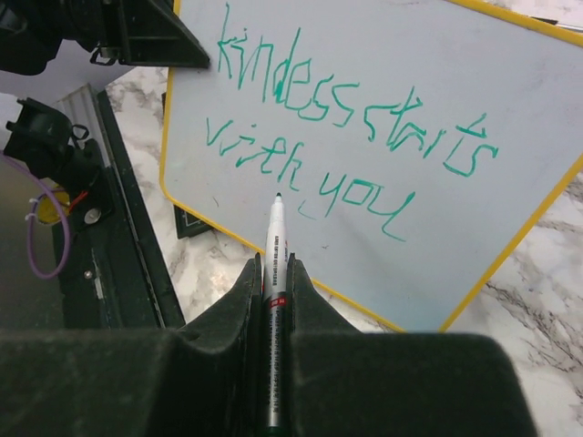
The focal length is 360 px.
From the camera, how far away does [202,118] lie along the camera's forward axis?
1.169 feet

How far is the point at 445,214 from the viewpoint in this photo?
0.29 m

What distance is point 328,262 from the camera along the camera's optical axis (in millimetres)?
363

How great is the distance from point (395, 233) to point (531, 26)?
0.575ft

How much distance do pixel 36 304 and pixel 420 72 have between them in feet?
1.91

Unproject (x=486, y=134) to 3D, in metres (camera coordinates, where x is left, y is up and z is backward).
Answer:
(-0.139, 0.062, -0.256)

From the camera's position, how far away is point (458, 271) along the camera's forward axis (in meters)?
0.31

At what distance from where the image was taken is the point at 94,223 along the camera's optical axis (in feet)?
1.84

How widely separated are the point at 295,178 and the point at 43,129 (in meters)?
0.40

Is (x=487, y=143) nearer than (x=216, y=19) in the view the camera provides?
Yes

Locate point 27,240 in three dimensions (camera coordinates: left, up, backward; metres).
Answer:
(0.436, -0.033, -0.578)

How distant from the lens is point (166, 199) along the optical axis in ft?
1.80

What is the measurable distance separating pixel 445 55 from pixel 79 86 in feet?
2.62

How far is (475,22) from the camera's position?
232mm

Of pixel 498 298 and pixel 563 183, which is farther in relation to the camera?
pixel 498 298

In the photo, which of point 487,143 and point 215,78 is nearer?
point 487,143

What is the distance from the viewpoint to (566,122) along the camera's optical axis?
0.23m

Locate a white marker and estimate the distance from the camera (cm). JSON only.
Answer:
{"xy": [275, 247], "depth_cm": 15.5}
